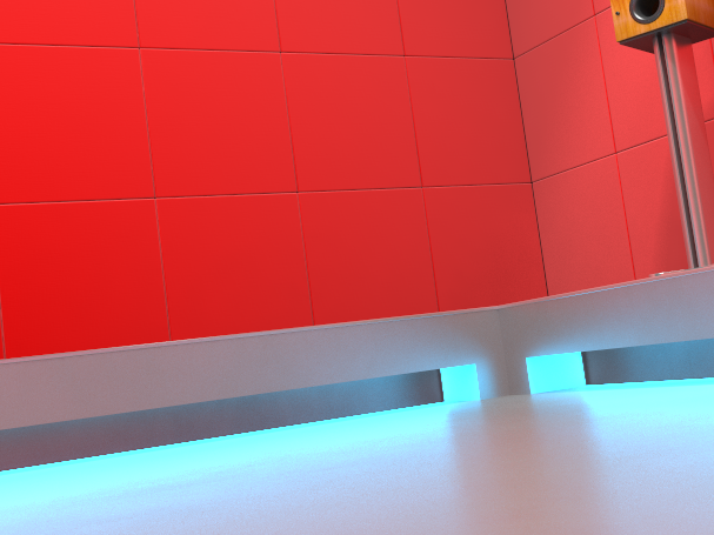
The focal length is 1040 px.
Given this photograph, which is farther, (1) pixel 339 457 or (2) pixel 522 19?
(2) pixel 522 19

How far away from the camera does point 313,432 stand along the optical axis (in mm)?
2423

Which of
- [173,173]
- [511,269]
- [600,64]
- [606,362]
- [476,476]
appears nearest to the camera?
[476,476]

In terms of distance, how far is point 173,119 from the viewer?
3435 millimetres

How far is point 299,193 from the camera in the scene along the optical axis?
360 centimetres

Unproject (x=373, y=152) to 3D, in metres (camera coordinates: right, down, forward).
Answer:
(0.06, -0.42, 3.76)

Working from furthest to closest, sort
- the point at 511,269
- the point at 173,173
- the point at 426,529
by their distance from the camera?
the point at 511,269 → the point at 173,173 → the point at 426,529

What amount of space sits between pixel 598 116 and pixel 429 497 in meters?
2.83

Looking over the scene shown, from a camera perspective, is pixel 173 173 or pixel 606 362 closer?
pixel 606 362

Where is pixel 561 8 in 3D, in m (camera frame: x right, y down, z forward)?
(0.76, -0.96, 3.81)

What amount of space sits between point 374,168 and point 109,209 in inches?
38.1

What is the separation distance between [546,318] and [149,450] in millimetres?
1065

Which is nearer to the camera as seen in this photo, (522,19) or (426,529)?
(426,529)

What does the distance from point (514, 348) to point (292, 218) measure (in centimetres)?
103

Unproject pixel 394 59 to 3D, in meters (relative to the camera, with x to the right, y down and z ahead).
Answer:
(0.14, -0.77, 3.85)

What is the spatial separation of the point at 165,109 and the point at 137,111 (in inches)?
3.7

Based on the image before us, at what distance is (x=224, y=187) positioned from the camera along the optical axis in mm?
3482

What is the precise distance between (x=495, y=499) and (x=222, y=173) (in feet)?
8.54

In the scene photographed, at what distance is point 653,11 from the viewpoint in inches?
114

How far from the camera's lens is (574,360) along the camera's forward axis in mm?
2911

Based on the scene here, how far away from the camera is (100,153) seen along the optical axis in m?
3.31

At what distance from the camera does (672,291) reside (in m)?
2.33

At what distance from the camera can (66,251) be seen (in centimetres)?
323
